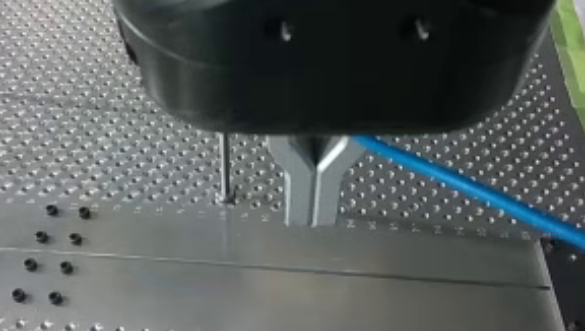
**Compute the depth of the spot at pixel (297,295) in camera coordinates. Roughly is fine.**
521 mm

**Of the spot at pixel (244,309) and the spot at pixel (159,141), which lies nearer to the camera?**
The spot at pixel (244,309)

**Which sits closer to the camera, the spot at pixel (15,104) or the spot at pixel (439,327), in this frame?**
The spot at pixel (439,327)

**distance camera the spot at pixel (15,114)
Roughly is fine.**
650 mm

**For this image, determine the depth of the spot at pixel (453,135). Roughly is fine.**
669 mm

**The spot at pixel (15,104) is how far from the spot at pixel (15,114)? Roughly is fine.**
17 mm

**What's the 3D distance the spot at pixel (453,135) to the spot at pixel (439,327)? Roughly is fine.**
235 mm

